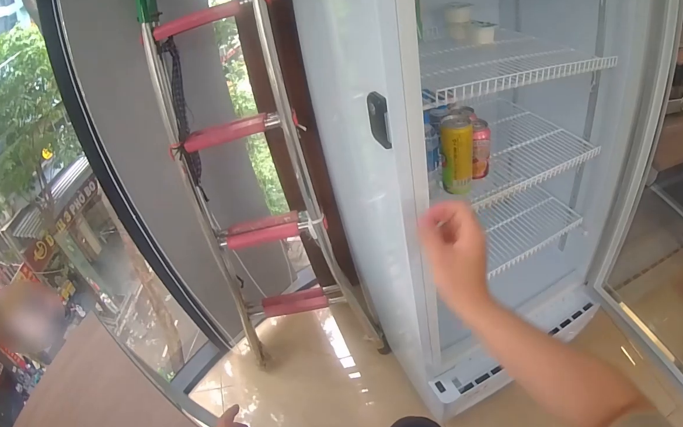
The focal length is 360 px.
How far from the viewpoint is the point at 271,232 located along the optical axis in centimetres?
102.5

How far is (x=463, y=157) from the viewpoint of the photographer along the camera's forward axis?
600 mm

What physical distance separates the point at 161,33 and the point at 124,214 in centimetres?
56.5

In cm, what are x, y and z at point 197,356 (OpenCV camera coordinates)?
(-65.2, 60.2, 138.6)

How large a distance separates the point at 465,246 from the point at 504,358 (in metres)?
0.148

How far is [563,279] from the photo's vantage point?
0.918 meters

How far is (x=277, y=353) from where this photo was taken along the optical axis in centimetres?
133.9

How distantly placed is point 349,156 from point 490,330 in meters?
0.623

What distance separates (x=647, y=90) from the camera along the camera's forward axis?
50.0cm

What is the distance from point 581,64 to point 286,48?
29.17 inches

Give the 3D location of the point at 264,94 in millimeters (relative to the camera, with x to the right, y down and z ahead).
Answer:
(-203, -292, 852)

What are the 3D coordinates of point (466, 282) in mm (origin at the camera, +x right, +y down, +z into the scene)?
(141, 81, 389)

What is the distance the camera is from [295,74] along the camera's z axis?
3.248 ft

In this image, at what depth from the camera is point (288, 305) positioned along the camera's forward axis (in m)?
1.177

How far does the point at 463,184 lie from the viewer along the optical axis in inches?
25.17

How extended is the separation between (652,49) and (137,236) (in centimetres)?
145.7

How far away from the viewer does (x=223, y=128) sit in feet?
2.766
